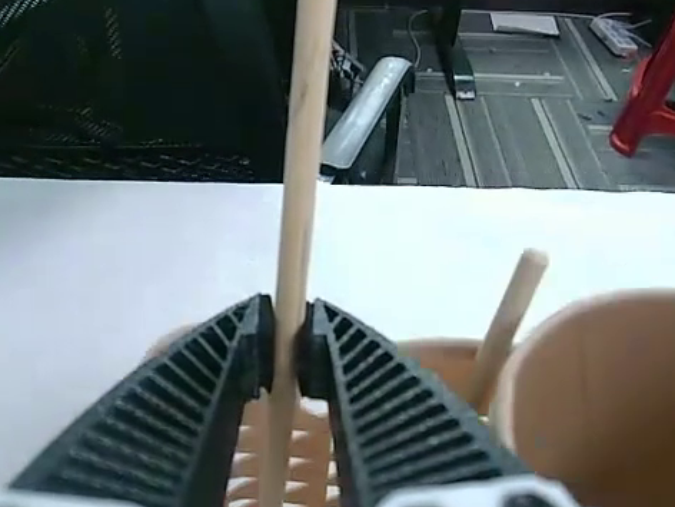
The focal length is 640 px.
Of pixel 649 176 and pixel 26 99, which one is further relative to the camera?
pixel 649 176

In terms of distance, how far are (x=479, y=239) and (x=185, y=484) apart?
332 mm

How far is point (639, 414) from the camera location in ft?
0.50

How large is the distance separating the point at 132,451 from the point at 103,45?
1.373 ft

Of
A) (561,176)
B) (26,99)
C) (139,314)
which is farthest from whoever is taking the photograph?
(561,176)

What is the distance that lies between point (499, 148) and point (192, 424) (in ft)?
5.53

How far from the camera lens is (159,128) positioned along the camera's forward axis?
0.54 metres

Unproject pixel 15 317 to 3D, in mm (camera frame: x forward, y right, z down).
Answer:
(341, -171, 34)

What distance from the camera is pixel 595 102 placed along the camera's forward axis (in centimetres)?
186.0

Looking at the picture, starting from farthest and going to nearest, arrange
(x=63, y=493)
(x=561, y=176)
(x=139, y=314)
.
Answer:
1. (x=561, y=176)
2. (x=139, y=314)
3. (x=63, y=493)

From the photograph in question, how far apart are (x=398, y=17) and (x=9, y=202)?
1.95 metres

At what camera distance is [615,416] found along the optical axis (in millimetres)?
151

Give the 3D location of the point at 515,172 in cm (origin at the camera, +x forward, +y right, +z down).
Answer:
(162.3, 44.6, -20.3)

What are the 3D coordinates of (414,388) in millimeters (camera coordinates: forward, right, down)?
(102, 12, 21)

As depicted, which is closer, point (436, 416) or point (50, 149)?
point (436, 416)

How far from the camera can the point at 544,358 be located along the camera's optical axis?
0.439 ft

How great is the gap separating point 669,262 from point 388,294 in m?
0.17

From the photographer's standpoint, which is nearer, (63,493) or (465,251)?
(63,493)

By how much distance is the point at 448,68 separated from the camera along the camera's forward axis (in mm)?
1935

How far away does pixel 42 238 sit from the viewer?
380mm

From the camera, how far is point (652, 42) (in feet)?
6.78

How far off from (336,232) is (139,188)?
0.437 ft

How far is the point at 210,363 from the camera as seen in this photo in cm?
11.2
